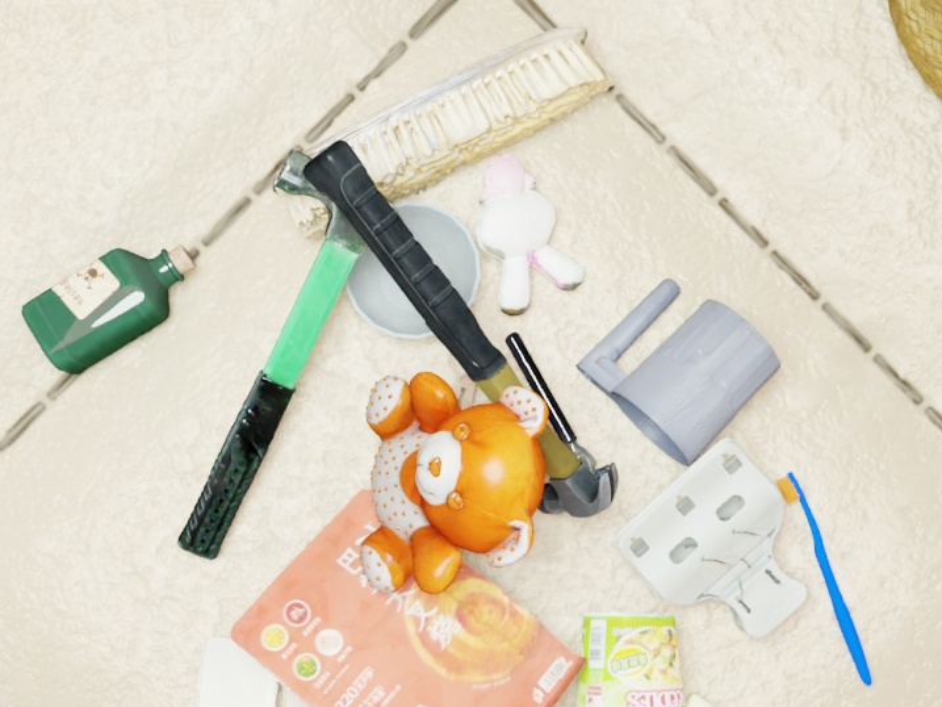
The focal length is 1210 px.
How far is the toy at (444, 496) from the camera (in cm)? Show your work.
Edges: (428, 371), (428, 593)
True size ≈ 15.8 cm
Size in the image = 593 − 371 = 222 px
Depth = focal length × true size / size in the image = 1210 × 15.8 / 222 = 86.1 cm
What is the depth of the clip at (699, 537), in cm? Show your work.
Edges: (668, 486), (790, 616)
True size ≈ 14.1 cm
Size in the image = √((790 − 668)² + (616 − 486)²) = 178 px
Depth = focal length × true size / size in the image = 1210 × 14.1 / 178 = 95.8 cm
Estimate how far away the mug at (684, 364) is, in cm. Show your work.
Edges: (736, 311), (630, 420)
True size ≈ 11.8 cm
Size in the image = √((736 − 630)² + (420 − 311)²) = 152 px
Depth = focal length × true size / size in the image = 1210 × 11.8 / 152 = 93.9 cm
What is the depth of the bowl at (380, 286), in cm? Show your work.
Edges: (459, 222), (378, 329)
True size ≈ 10.7 cm
Size in the image = √((459 − 378)² + (329 − 222)²) = 134 px
Depth = focal length × true size / size in the image = 1210 × 10.7 / 134 = 96.6 cm
